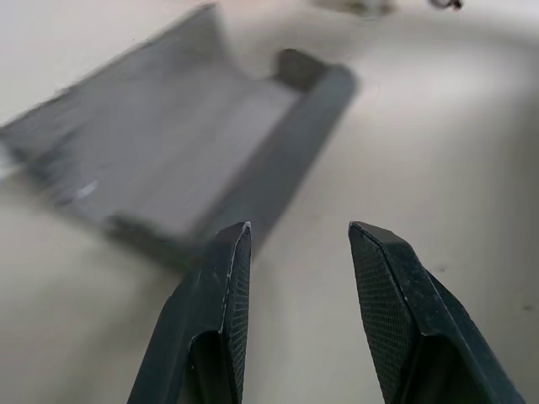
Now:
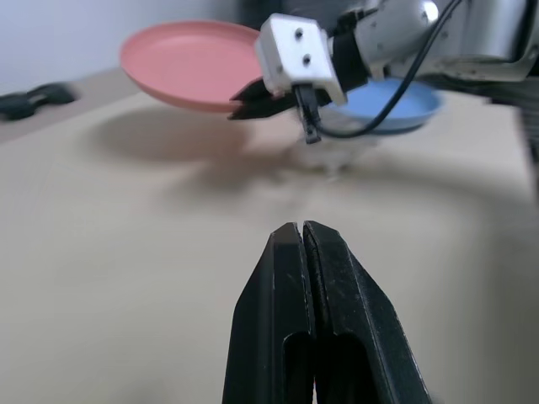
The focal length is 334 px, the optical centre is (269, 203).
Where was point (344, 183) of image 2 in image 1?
[384, 21]
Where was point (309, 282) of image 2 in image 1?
on the gripper
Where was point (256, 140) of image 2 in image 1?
out of view
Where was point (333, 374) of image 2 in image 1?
on the gripper
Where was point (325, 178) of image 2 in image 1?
[364, 15]
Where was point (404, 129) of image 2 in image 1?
out of view
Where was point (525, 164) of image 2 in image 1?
out of view
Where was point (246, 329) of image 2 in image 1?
on the gripper
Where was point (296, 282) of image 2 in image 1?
on the gripper
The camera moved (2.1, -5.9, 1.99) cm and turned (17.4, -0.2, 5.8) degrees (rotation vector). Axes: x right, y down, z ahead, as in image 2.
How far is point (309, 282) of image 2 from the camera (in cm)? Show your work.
Match in image 1: it moves with the camera, so can't triangulate
Estimated depth ≈ 6.8 cm
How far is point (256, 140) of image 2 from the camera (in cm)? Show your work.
Match in image 1: out of view, so can't triangulate
Estimated depth ≈ 39.1 cm
